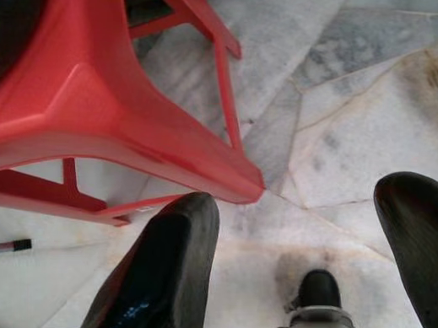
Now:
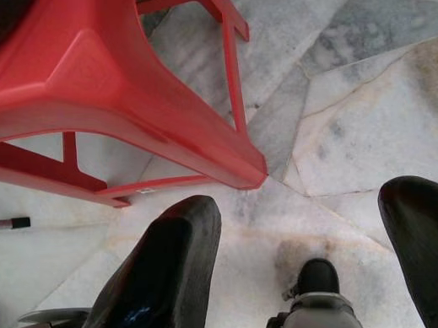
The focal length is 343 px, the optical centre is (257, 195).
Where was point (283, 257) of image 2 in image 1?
[284, 270]
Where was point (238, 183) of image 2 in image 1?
[235, 198]
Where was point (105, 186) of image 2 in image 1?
[104, 206]
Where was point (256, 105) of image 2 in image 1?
[251, 121]
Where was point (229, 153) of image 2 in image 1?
[224, 170]
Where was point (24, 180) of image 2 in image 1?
[25, 204]
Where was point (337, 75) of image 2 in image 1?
[329, 88]
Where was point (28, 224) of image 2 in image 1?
[29, 246]
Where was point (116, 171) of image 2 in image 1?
[115, 191]
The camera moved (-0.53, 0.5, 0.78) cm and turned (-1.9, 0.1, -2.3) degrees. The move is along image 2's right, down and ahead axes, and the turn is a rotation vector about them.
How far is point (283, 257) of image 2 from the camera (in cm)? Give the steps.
Same point in image 1: (284, 270)
Lens distortion: small
With the camera's turn undone = (284, 270) rotated by (1.9, -0.1, 2.3) degrees = (280, 259)
Parallax in x = 280 - 283 = -3 px, too small to triangulate
Depth by eye ≈ 63.4 cm
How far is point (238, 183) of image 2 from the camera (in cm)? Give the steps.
Same point in image 1: (235, 198)
Lens distortion: small
With the camera's turn undone = (235, 198) rotated by (1.9, -0.1, 2.3) degrees = (235, 186)
Parallax in x = 235 - 238 = -3 px, too small to triangulate
Depth by eye ≈ 57.7 cm
